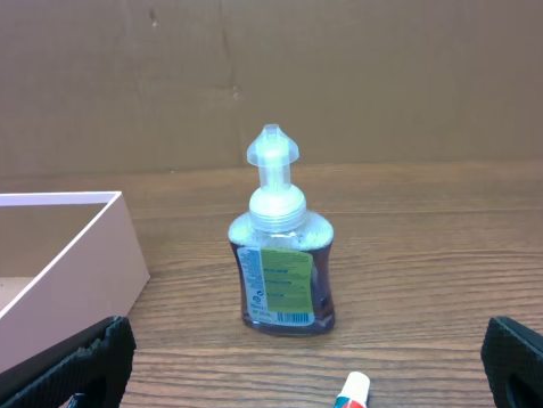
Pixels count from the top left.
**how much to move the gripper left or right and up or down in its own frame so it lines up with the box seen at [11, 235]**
The gripper should go 29.8 cm to the left and 11.3 cm down.

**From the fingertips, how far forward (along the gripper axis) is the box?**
25.1 cm or so.

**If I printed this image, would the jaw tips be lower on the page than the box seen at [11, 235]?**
Yes.

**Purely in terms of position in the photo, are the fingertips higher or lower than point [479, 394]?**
The fingertips are higher in the photo.

